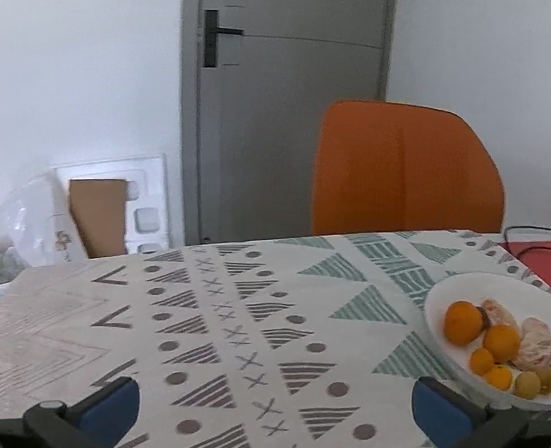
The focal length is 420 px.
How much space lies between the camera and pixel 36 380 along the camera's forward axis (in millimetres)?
304

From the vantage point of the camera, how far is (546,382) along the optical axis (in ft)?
0.987

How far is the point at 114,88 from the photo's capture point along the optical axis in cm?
149.5

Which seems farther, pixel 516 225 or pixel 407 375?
pixel 516 225

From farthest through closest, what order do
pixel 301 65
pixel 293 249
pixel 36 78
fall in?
pixel 301 65
pixel 36 78
pixel 293 249

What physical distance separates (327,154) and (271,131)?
1.009 meters

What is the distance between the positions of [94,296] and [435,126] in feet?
2.565

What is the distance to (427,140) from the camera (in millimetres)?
875

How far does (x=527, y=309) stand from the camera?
1.338ft

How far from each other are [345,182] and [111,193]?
114.7 cm

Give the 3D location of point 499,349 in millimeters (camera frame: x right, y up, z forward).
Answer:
(211, -111, 336)

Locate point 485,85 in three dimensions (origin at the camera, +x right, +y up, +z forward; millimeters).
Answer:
(676, 473, 1190)

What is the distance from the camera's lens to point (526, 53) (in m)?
0.993

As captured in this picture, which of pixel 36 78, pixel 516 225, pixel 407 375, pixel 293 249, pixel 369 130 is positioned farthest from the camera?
pixel 36 78

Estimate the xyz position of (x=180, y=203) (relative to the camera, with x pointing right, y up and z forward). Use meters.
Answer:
(-0.407, 0.091, 1.755)

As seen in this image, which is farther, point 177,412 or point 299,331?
point 299,331

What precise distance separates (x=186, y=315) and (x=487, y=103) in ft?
3.973

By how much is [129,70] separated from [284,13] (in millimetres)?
653

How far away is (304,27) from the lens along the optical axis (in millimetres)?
1590

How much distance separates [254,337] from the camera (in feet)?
1.224

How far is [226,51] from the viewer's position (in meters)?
1.553

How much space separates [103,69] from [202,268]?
1.308 meters

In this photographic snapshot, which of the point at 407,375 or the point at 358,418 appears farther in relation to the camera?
the point at 407,375
